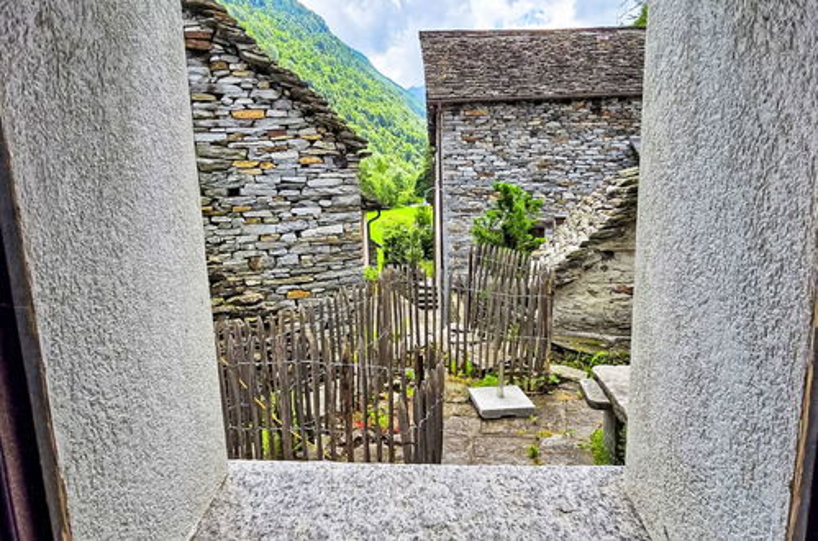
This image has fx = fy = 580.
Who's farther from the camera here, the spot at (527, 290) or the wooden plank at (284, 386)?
the spot at (527, 290)
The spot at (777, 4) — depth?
201.4cm
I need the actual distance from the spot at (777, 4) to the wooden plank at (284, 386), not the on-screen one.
378.7cm
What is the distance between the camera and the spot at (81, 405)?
212.9cm
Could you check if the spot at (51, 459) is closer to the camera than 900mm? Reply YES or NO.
NO
